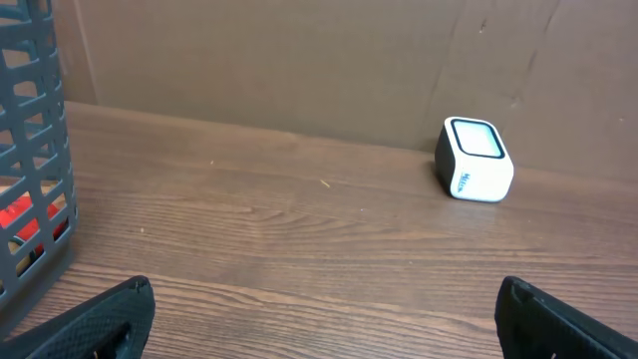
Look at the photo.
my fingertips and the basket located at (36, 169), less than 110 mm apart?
no
